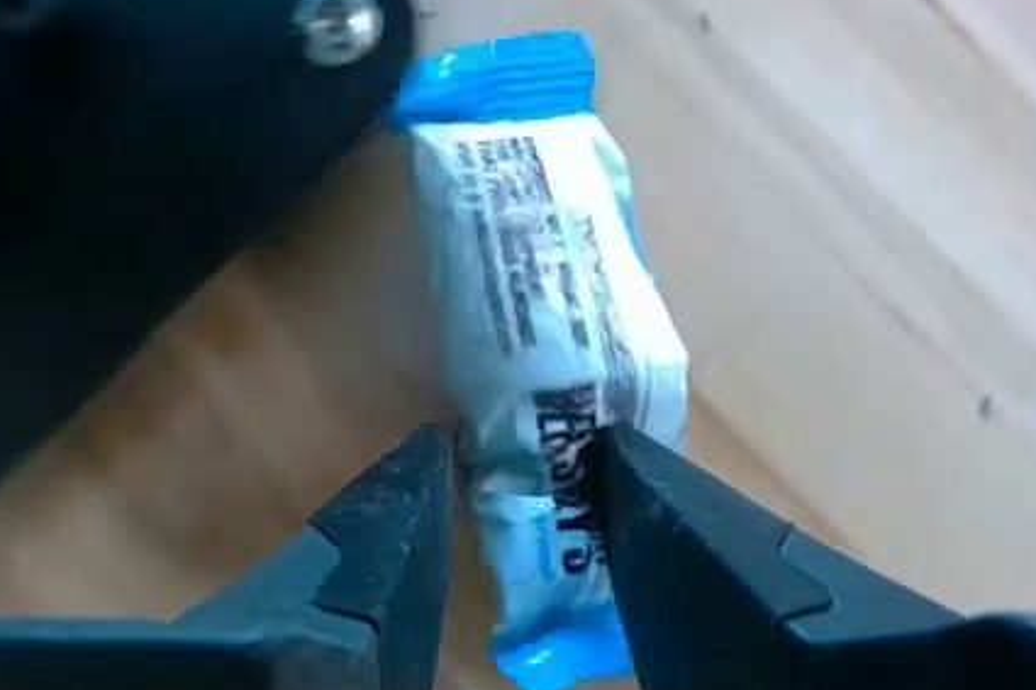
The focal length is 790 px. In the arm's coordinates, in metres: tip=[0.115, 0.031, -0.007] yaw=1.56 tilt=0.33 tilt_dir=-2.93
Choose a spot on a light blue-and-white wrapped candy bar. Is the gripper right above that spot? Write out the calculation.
Light blue-and-white wrapped candy bar: at (537, 347)
Going straight down, the gripper lands at: (535, 465)
Offset right in the image ≈ 0.000 m
Offset up in the image ≈ 0.017 m
Image right, in the arm's axes = (cos(yaw), sin(yaw)) = (cos(1.56), sin(1.56)) = (0.011, 1.000)
Image up, in the arm's axes = (-sin(yaw), cos(yaw)) = (-1.000, 0.011)
Move = offset right × image right + offset up × image up = 0.000 × (0.011, 1.000) + 0.017 × (-1.000, 0.011) = (-0.017, 0.000) m
Target = tip + move = (0.115, 0.031) + (-0.017, 0.000) = (0.098, 0.031) m
Length of the move = √((-0.017)² + 0.000²) = 0.017 m
Lined up (within 0.02 m)? 0.017 < 0.02, so yes
